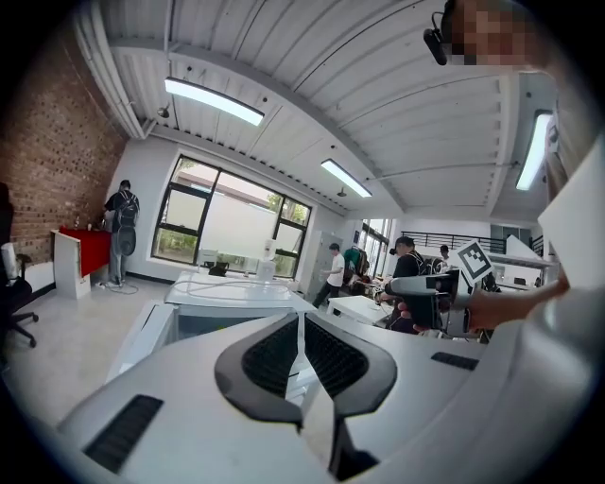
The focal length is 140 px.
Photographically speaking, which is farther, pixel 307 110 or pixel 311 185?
pixel 311 185

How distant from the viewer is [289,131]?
5.953ft

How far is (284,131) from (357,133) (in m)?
1.07

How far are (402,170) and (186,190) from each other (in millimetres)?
4064

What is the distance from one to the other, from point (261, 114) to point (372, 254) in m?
6.15

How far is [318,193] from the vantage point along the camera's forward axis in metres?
3.76

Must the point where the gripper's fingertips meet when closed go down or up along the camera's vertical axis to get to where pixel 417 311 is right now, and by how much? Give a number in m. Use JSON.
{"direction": "down", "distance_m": 0.063}

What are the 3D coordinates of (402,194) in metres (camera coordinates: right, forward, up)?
(2.166, 2.625, 1.061)

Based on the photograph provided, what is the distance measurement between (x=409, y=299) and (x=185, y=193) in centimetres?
353.2

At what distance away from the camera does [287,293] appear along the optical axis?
1.890 ft

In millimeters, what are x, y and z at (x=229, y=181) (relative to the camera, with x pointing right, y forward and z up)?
(-1618, 2852, 1397)

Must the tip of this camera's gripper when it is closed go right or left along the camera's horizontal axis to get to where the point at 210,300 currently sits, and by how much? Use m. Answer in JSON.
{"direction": "left", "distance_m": 0.252}

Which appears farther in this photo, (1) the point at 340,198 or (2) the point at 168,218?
(1) the point at 340,198

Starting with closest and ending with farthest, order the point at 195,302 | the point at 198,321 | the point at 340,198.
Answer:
the point at 195,302 → the point at 198,321 → the point at 340,198

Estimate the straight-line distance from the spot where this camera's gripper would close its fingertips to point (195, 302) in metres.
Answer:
0.34

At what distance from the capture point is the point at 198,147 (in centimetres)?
210.3

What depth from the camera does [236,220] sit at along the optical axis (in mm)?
3047

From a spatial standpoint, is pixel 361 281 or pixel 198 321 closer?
pixel 198 321

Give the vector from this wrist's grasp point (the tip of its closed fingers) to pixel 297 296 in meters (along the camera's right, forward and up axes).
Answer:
(-0.026, 0.459, -0.166)

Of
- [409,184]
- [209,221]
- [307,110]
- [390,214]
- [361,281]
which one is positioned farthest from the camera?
[361,281]

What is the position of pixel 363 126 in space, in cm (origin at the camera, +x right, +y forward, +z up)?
(77.3, 141.1, 146.9)

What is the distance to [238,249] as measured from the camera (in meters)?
3.12

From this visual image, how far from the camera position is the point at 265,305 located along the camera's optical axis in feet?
1.33

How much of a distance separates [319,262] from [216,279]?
321.6 cm

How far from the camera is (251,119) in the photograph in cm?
125.9

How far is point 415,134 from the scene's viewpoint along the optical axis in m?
1.22

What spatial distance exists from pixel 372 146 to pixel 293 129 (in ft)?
3.85
